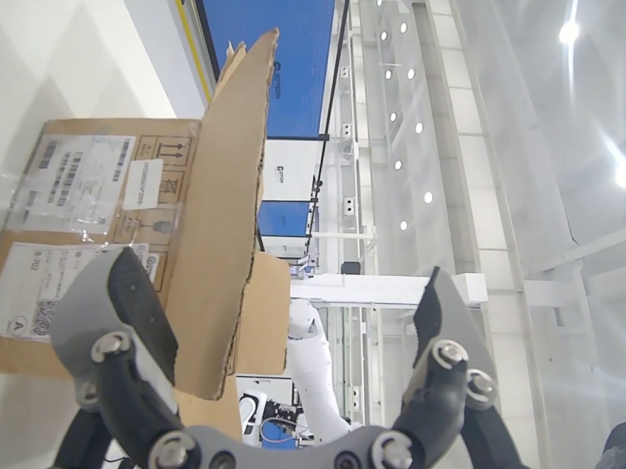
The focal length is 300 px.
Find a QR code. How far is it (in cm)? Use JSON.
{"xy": [44, 309], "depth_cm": 23.2}
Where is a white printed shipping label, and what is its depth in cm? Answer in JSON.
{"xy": [72, 186], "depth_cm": 26.4}
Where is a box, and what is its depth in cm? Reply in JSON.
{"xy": [175, 190], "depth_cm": 25.9}
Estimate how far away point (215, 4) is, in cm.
200.3
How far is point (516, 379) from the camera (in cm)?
434.5
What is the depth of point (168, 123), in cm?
28.1
